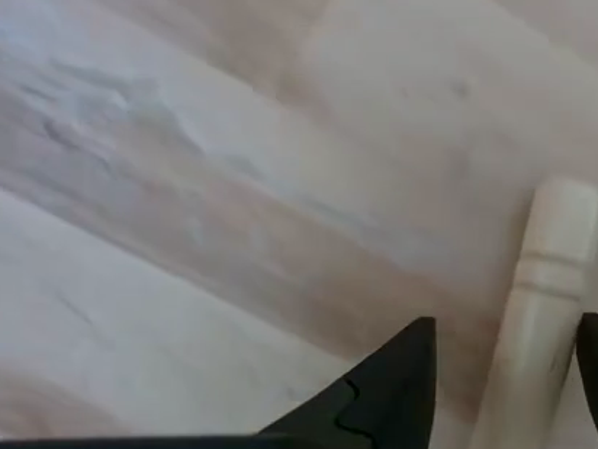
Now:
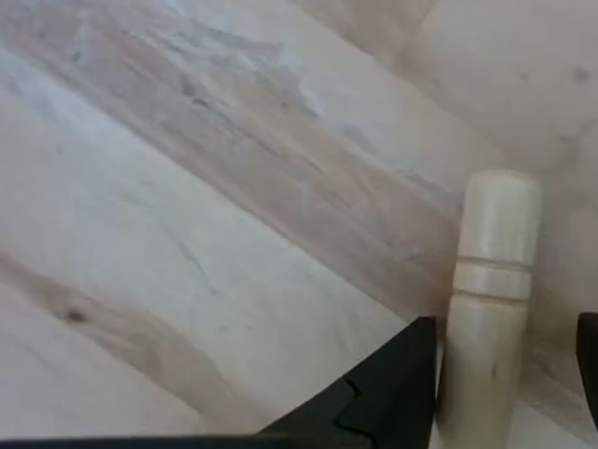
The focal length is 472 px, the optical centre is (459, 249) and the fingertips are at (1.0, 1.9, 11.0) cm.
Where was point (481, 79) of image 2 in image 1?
[364, 100]
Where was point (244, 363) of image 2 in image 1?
[149, 413]
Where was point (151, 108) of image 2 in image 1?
[15, 157]
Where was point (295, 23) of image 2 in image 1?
[167, 58]
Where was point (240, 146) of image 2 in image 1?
[119, 188]
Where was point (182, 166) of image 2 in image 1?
[57, 215]
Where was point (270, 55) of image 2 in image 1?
[143, 93]
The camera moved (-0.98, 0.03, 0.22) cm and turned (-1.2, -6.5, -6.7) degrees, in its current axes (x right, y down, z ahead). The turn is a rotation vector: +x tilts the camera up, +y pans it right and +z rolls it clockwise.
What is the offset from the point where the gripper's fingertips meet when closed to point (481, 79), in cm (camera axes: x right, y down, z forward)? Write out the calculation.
Same point in image 1: (364, 100)
Lens distortion: small
With the camera's turn undone = (364, 100) rotated by (1.2, 6.5, 6.7) degrees = (436, 84)
Parallax in x = 436 - 481 = -45 px
Pixels from centre = 436 - 459 = -23 px
Depth = (focal length · move right - pixels from centre · move ahead) / parallax = (472 · (-0.98) - (-23) · 0.22) / (-45) = (-462.56 - (-5.06)) / (-45) = -457.5 / (-45) = 10.2 cm
Right of the camera = (x - centre x) · depth / focal length = (481 - 459) · 10.2 / 472 = 0.5 cm
Down from the camera = (y - centre y) · depth / focal length = (79 - 249) · 10.2 / 472 = -3.7 cm
From the fingertips = (right, down, depth) - fingertips = (0.5, -3.7, 10.2) - (1.0, 1.9, 11.0) = (-0.5, -5.6, -0.8) cm
Between the fingers? no
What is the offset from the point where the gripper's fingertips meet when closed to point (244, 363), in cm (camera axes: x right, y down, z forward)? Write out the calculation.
Same point in image 1: (149, 413)
Lens distortion: small
With the camera's turn undone = (149, 413) rotated by (1.2, 6.5, 6.7) degrees = (207, 360)
Parallax in x = 207 - 244 = -37 px
Pixels from centre = 207 - 459 = -252 px
Depth = (focal length · move right - pixels from centre · move ahead) / parallax = (472 · (-0.98) - (-252) · 0.22) / (-37) = (-462.56 - (-55.44)) / (-37) = -407.12 / (-37) = 11.0 cm
Right of the camera = (x - centre x) · depth / focal length = (244 - 459) · 11.0 / 472 = -5.0 cm
Down from the camera = (y - centre y) · depth / focal length = (363 - 249) · 11.0 / 472 = 2.7 cm
From the fingertips = (right, down, depth) - fingertips = (-5.0, 2.7, 11.0) - (1.0, 1.9, 11.0) = (-6.0, 0.8, 0.0) cm
Between the fingers? no
